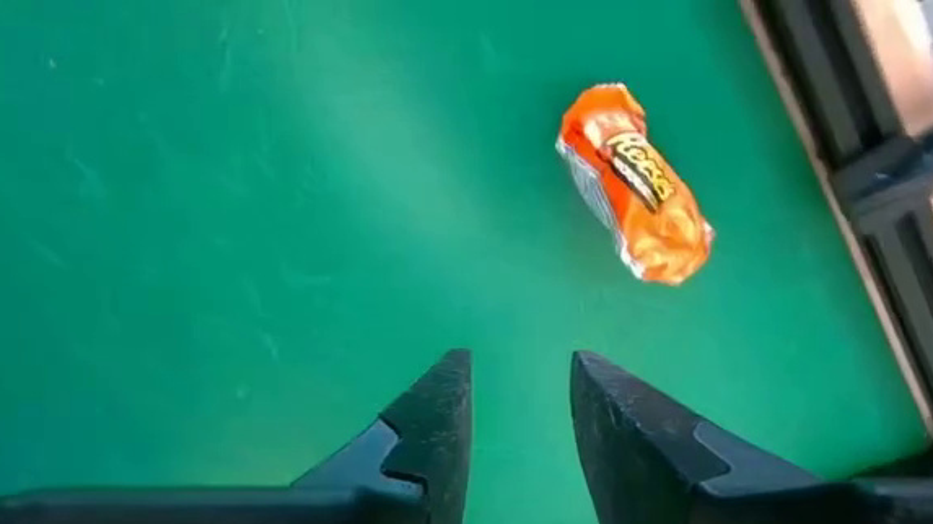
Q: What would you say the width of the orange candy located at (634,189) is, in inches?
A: 1.1 inches
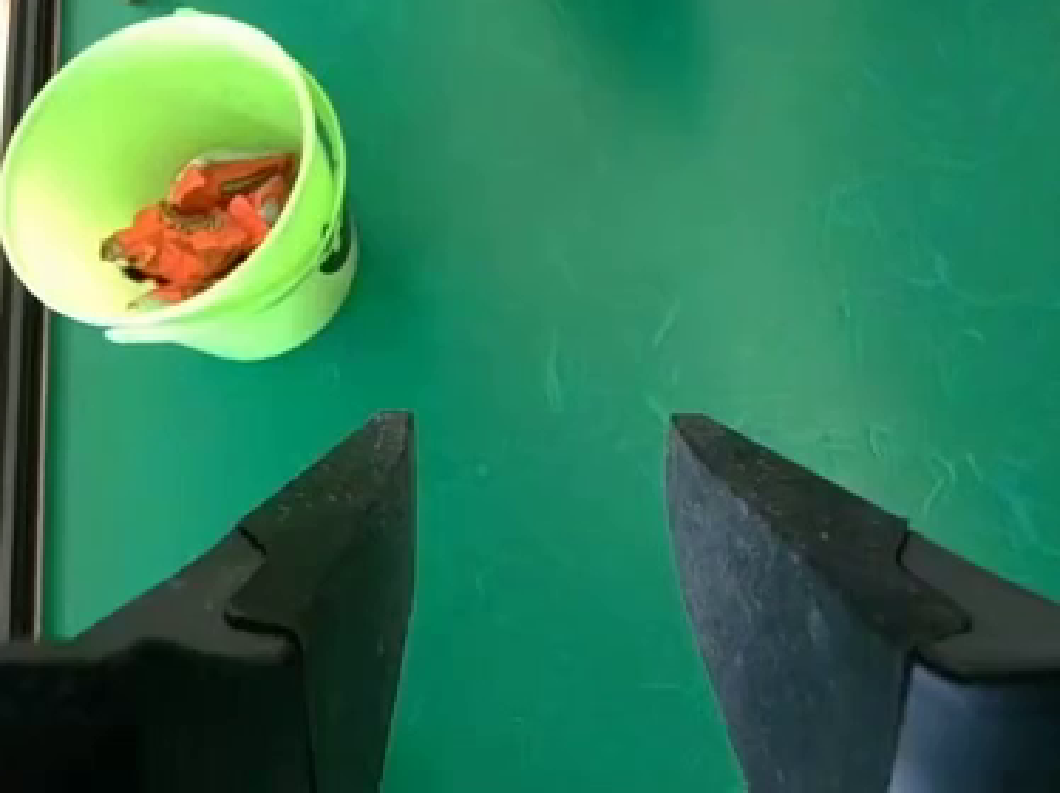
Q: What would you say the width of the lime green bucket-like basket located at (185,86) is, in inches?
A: 6.0 inches
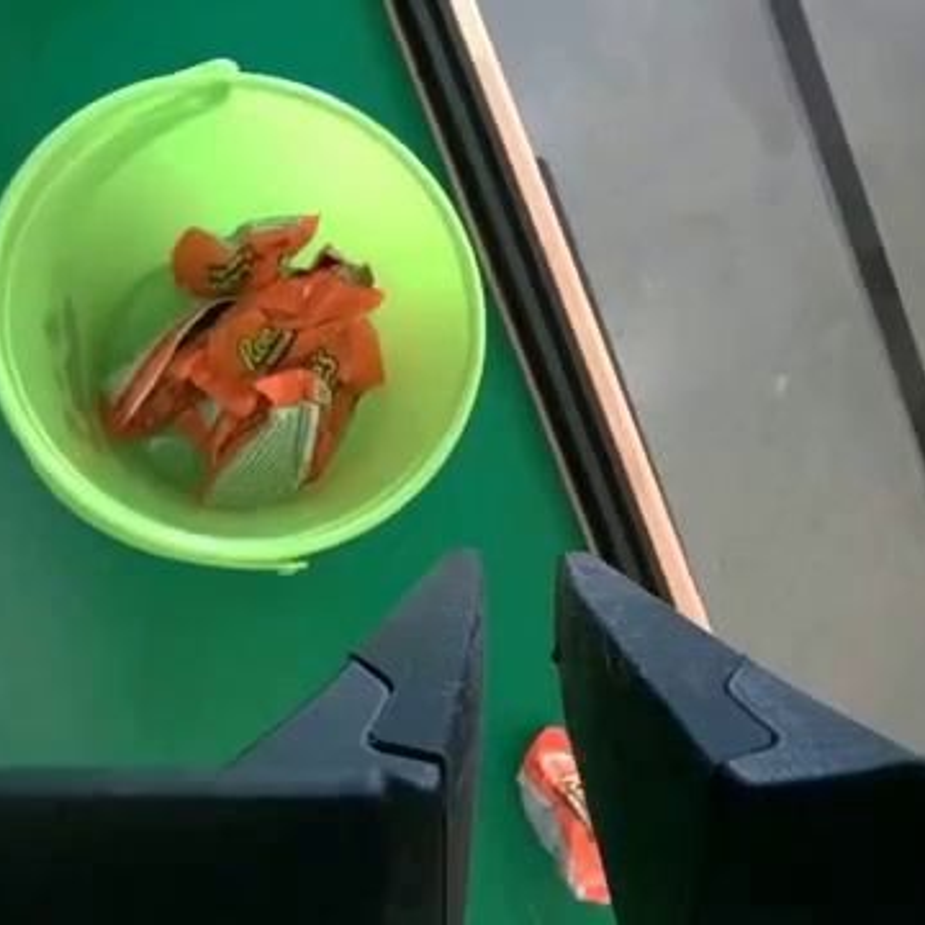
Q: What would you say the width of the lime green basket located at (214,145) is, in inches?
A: 5.7 inches
